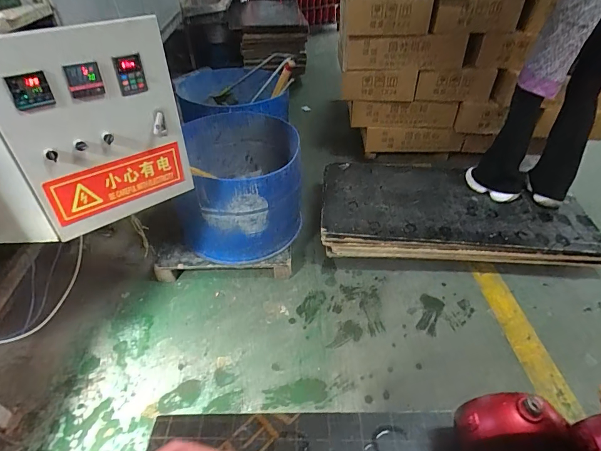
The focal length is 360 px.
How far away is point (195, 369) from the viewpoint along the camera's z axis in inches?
51.91

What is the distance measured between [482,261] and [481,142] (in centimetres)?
84.9

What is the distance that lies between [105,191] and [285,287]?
33.27 inches

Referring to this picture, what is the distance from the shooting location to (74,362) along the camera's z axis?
1.342m

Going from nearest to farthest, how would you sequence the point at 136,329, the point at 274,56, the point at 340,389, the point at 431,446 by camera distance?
the point at 431,446, the point at 340,389, the point at 136,329, the point at 274,56

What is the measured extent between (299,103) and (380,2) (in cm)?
121.2

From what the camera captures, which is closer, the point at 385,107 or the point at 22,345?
the point at 22,345

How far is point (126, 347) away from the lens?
1.383 metres

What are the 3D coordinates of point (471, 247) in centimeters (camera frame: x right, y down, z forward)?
(72.1, 9.4, 151.9)

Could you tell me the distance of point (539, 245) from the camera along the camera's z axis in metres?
1.481

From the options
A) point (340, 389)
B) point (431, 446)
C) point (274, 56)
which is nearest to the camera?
point (431, 446)

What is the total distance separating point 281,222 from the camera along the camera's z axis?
59.62 inches

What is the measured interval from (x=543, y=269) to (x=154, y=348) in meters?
1.668

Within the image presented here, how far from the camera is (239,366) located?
133.8cm

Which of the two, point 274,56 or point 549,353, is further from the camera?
point 274,56

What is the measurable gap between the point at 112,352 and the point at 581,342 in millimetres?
1782

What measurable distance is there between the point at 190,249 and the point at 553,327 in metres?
1.533

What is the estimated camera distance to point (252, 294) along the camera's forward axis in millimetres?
1563

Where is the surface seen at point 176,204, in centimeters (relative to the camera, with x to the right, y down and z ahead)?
(-49.5, -8.4, 144.0)

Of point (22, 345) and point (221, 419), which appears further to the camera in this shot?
point (22, 345)

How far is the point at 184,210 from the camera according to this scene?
143.2 centimetres

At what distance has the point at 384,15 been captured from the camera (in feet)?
5.600

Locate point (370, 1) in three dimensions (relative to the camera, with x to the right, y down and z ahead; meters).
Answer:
(0.314, -1.007, 1.616)
